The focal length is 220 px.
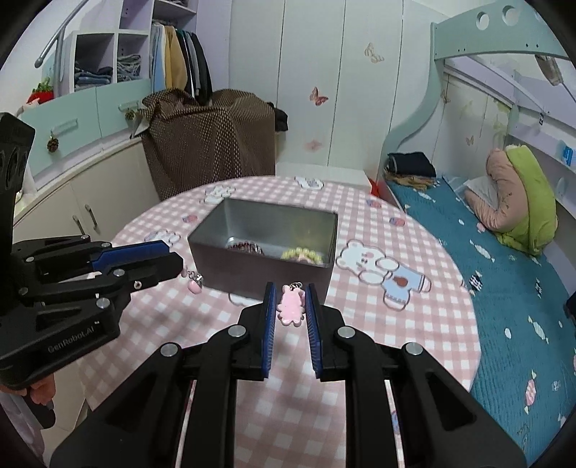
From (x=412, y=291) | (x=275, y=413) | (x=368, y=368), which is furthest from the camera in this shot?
(x=412, y=291)

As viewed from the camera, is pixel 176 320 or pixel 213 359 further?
pixel 176 320

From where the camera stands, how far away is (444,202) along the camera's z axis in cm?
109.6

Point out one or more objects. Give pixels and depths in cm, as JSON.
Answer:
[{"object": "pink bear charm", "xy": [291, 306], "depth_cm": 12.4}]

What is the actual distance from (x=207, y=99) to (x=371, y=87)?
3.530 ft

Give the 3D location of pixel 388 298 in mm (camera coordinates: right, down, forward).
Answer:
(117, 76, 234)

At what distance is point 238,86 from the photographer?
4.144 feet

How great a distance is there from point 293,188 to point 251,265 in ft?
0.95

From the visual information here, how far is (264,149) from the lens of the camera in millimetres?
1059

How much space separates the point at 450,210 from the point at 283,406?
1.31 meters

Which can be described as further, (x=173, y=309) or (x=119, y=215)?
(x=119, y=215)

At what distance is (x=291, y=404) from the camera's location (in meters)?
0.14

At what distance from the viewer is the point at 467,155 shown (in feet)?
4.03

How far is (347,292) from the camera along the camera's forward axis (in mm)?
244

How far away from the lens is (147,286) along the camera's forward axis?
4.26 inches

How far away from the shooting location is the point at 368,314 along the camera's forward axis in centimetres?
21.8

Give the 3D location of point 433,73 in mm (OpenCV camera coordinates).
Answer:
(985, -1083, 953)

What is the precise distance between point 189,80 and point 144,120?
451 millimetres
